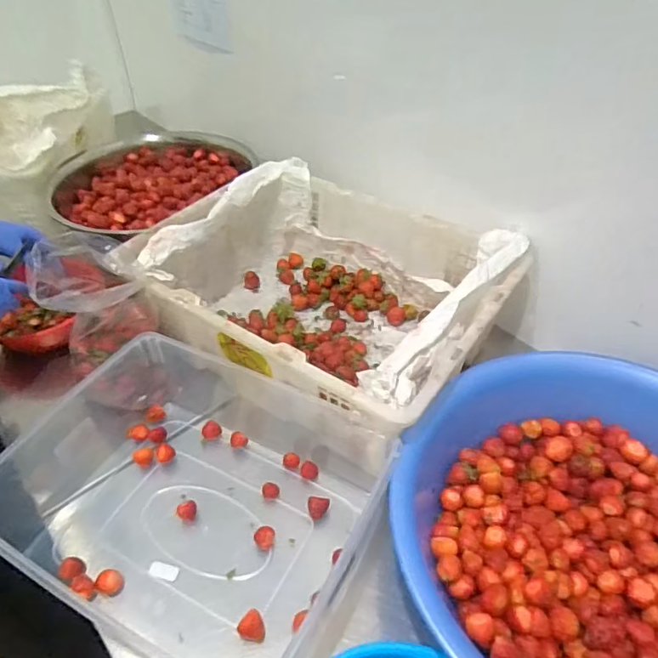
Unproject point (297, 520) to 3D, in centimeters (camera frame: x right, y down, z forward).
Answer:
(-3.7, 22.2, 62.9)

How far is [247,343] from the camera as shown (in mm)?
625

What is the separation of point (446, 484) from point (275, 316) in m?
0.367

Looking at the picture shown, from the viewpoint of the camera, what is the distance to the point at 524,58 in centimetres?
100.4

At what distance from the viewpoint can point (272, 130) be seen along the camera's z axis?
1.329 m

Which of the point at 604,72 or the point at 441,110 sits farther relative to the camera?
the point at 441,110

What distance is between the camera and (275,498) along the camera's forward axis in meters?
0.644

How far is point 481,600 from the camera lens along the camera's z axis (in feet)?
1.626

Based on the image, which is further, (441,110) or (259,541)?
(441,110)

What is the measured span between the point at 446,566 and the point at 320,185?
0.593 m

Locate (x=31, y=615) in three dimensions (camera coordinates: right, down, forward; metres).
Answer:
(-0.675, 0.652, 1.237)

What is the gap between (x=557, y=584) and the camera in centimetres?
51.2

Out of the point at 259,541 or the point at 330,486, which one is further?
the point at 330,486

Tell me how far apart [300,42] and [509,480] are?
1.055m

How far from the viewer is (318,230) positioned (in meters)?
0.917

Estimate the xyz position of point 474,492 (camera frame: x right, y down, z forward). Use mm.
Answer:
(159, 178, 593)

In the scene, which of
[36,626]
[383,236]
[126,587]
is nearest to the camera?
[126,587]

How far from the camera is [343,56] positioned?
1208 mm

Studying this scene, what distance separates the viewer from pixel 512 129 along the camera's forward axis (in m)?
1.063

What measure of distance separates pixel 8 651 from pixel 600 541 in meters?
1.281

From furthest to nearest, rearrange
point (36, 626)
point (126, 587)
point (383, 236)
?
point (36, 626), point (383, 236), point (126, 587)

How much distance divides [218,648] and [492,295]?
1.606 ft

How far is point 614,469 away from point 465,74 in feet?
2.682
